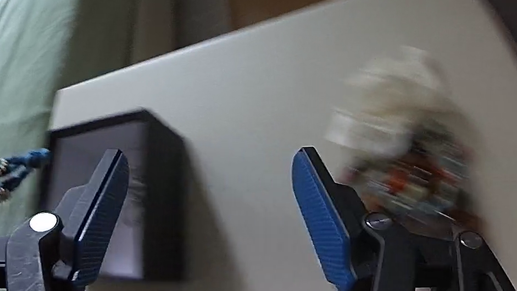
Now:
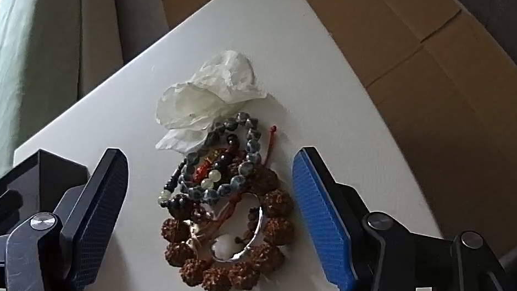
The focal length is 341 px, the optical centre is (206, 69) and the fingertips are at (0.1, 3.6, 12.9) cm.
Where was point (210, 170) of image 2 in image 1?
[406, 182]
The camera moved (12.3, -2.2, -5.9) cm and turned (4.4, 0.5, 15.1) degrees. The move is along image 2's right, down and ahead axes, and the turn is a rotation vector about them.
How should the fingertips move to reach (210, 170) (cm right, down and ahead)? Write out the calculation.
Same point in image 1: (406, 182)
Lens distortion: too large to triangulate
Estimated depth ≈ 21.7 cm
Right of the camera ≈ 0.3 cm
Down from the camera ≈ 6.7 cm
Offset = (right, down, depth) - fingertips = (0.3, 6.7, 21.7) - (0.1, 3.6, 12.9) = (0.2, 3.1, 8.8) cm
Between the fingers? no
